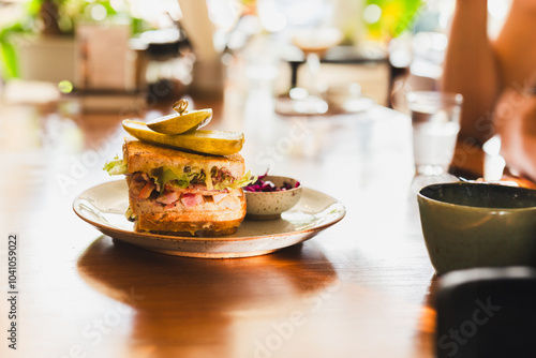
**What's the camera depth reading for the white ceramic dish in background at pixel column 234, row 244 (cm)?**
76.9 centimetres

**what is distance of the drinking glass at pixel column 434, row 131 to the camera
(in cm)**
117.4 centimetres

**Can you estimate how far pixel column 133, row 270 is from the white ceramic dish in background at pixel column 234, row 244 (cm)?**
8.3 centimetres

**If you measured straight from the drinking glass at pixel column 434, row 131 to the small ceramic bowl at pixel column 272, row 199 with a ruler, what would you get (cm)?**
39.2 centimetres

